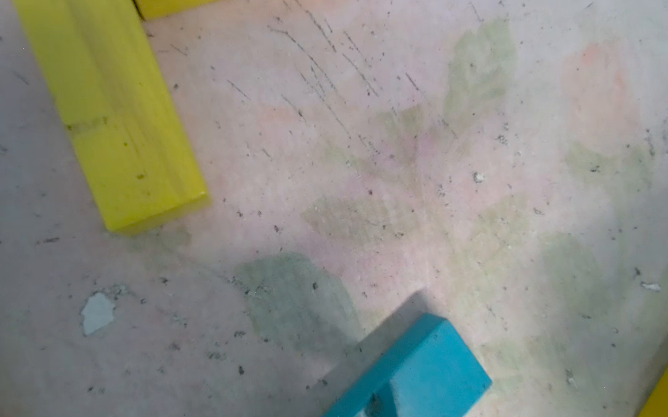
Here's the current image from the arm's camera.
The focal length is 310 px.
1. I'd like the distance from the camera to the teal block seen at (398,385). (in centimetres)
9.8
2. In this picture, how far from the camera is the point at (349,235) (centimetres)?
11.2
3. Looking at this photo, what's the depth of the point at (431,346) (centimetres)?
10.3
